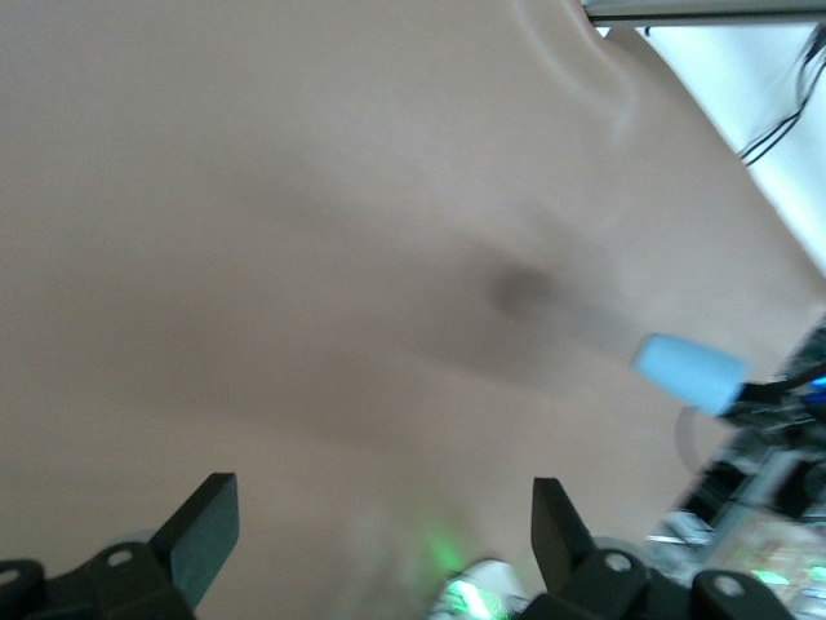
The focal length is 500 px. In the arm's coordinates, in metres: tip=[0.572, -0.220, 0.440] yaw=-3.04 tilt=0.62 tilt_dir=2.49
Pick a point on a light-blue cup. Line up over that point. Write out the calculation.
Light-blue cup: pixel (715, 375)
Going straight down, the gripper lands at: (206, 198)
Error right in the image ≈ 0.404 m
Error up in the image ≈ -0.159 m
Image right, in the arm's axes = (cos(yaw), sin(yaw)) = (cos(-3.04), sin(-3.04)) = (-0.995, -0.101)
Image up, in the arm's axes = (-sin(yaw), cos(yaw)) = (0.101, -0.995)
Move = error right · image right + error up · image up = 0.404 · (-0.995, -0.101) + (-0.159) · (0.101, -0.995) = (-0.418, 0.117) m
Goal = tip + move = (0.572, -0.220) + (-0.418, 0.117) = (0.154, -0.103) m
Distance to move = √((-0.418)² + 0.117²) = 0.434 m
Lined up before the move (within 0.02 m)? 0.434 ≥ 0.02, so no
